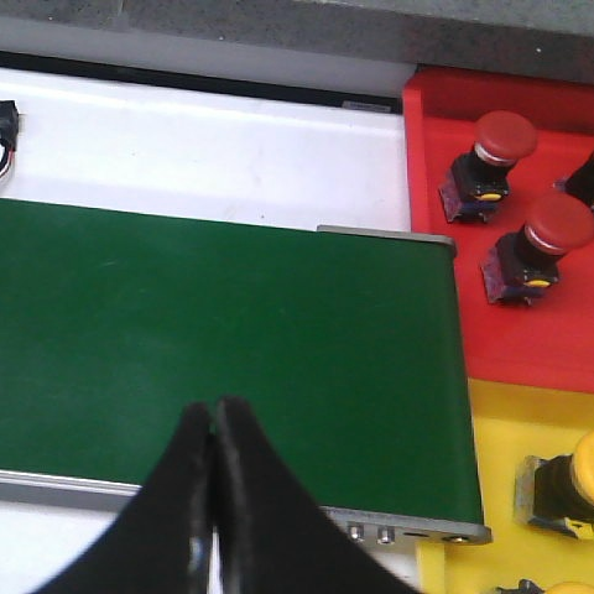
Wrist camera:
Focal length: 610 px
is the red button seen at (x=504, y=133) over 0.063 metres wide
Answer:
No.
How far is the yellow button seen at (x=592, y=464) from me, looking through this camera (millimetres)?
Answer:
Roughly 277 millimetres.
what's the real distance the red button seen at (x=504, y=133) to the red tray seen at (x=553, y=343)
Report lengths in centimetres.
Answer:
I'd say 13.5 centimetres.
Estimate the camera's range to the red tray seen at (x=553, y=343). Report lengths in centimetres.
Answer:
It's 38.6 centimetres away.
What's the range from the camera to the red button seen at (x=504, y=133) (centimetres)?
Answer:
I'd estimate 37.3 centimetres.
